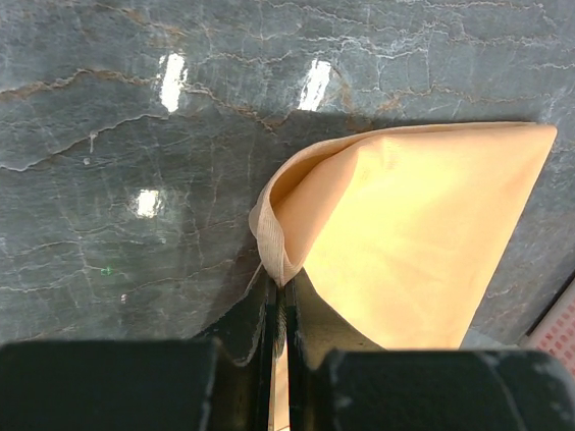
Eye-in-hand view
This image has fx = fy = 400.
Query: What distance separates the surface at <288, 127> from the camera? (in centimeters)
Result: About 16.9 cm from the camera.
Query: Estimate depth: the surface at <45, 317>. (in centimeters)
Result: That's 15.9 cm.
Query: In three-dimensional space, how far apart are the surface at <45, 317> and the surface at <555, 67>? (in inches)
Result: About 11.7 in.
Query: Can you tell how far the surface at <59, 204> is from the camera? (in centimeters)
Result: It's about 14.0 cm away.
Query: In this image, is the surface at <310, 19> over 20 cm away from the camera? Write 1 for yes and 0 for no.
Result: 0
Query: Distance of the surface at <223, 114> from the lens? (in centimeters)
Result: 15.2 cm, roughly.
